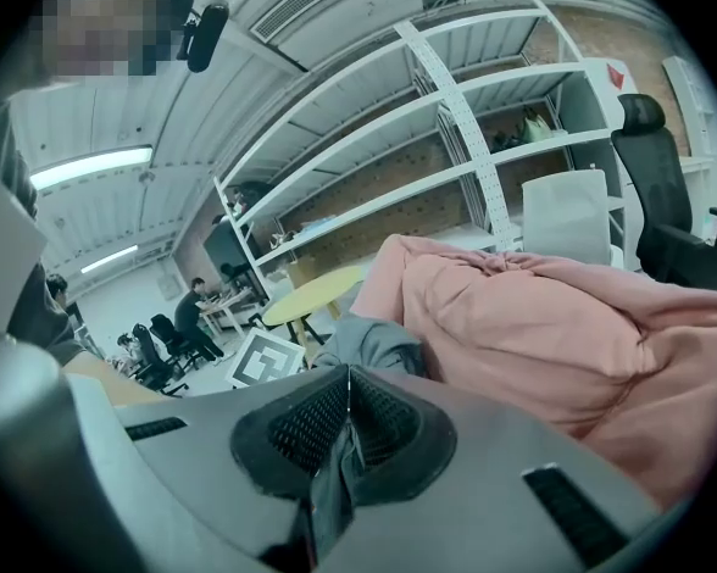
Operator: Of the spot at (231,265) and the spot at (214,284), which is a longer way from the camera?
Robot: In this photo, of the spot at (231,265) and the spot at (214,284), the more distant one is the spot at (214,284).
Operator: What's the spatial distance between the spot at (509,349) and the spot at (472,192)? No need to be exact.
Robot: The spot at (509,349) and the spot at (472,192) are 1.6m apart.
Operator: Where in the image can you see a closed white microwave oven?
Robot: I don't see a closed white microwave oven.
